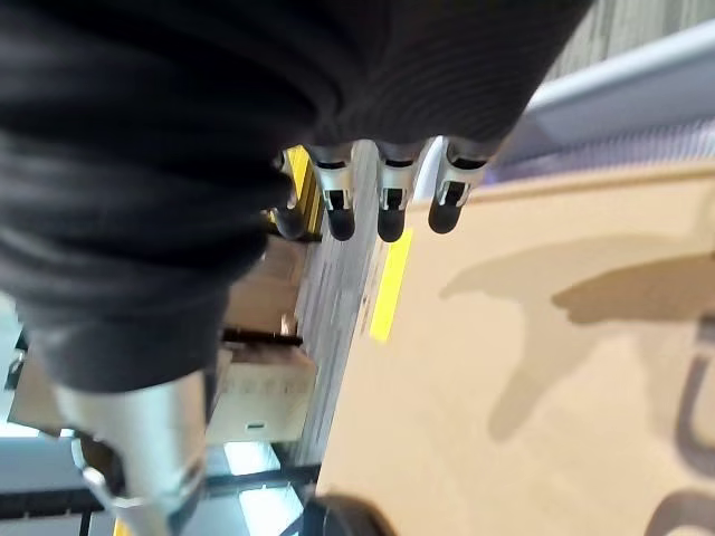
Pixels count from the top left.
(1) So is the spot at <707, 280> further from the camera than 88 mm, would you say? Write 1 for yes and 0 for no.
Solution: 1
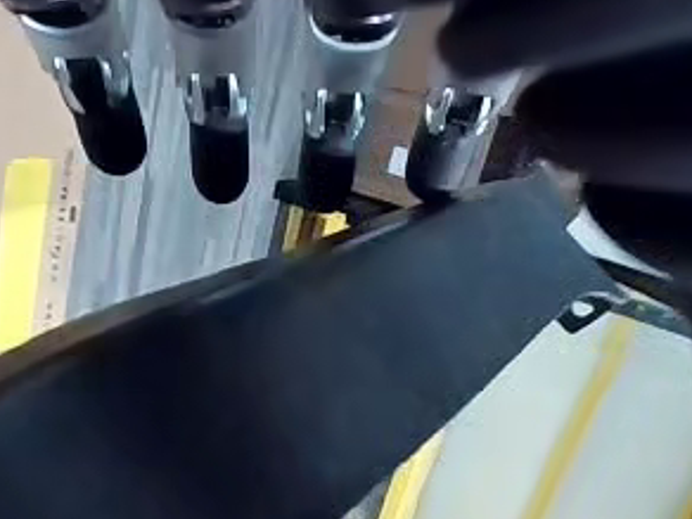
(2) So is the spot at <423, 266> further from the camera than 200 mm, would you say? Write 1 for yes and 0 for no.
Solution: 0
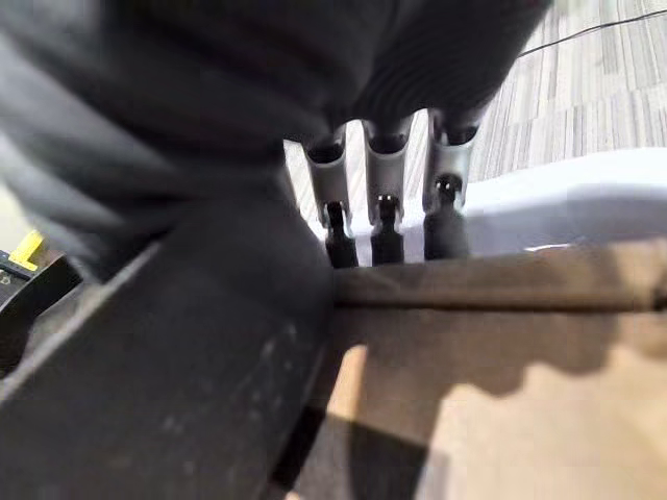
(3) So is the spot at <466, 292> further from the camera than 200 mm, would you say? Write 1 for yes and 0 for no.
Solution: 0
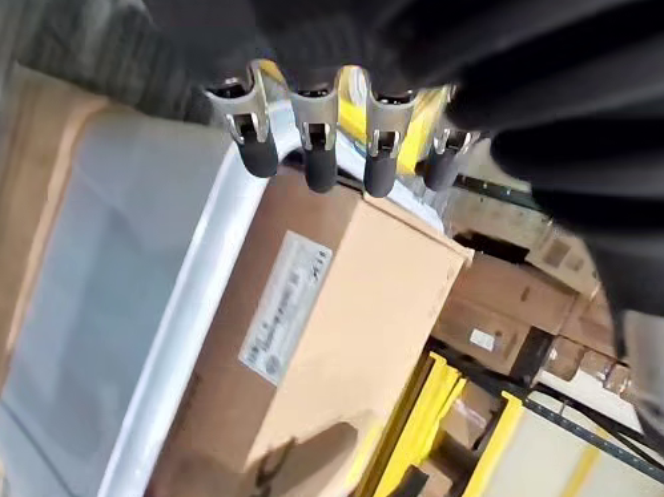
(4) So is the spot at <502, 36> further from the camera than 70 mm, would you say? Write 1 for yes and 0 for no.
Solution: 0
